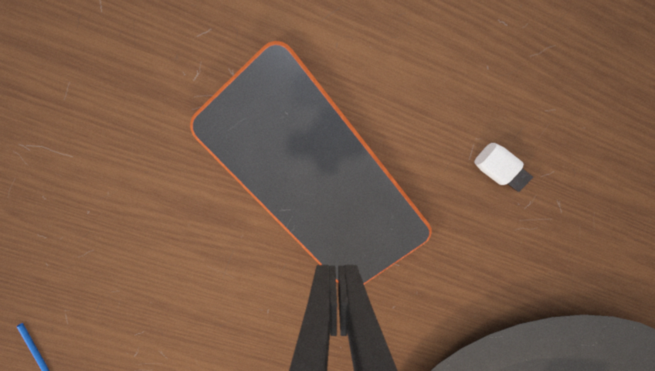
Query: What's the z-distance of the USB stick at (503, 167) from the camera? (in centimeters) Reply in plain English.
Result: The USB stick at (503, 167) is at a depth of 16.0 centimetres.
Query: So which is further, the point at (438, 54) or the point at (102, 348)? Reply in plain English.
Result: Checking the point at (438, 54) against the point at (102, 348), the farther from the camera turns out to be the point at (102, 348).
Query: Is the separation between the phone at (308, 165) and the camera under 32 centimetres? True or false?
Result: true
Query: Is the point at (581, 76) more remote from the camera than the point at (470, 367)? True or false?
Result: false
